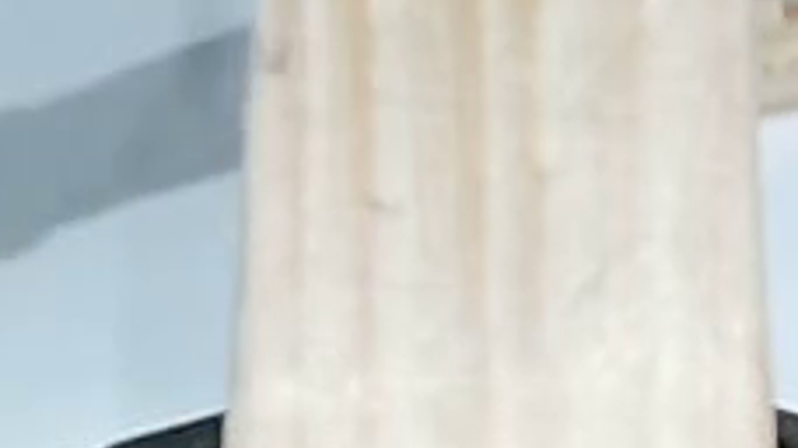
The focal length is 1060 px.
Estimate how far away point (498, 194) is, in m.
0.086
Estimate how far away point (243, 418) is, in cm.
7.9
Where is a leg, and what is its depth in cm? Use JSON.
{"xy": [505, 120], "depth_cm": 8.9}
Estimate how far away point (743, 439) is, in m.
0.079
